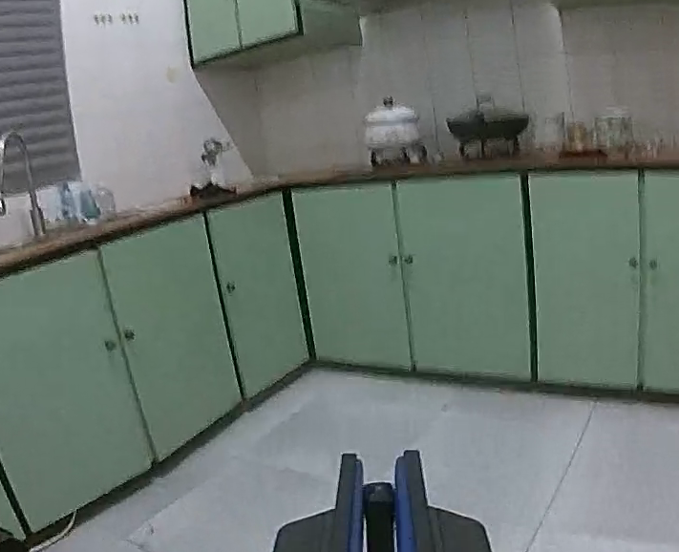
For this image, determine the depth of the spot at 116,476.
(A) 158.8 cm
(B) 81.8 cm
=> (A) 158.8 cm
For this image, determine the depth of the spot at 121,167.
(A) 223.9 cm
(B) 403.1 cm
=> (A) 223.9 cm
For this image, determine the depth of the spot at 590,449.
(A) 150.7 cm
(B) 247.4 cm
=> (A) 150.7 cm
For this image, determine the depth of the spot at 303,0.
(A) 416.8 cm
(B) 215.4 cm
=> (B) 215.4 cm
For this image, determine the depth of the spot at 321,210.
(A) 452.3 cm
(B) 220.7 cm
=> (B) 220.7 cm
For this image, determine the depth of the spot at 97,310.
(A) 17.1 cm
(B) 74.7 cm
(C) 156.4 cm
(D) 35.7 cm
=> (C) 156.4 cm
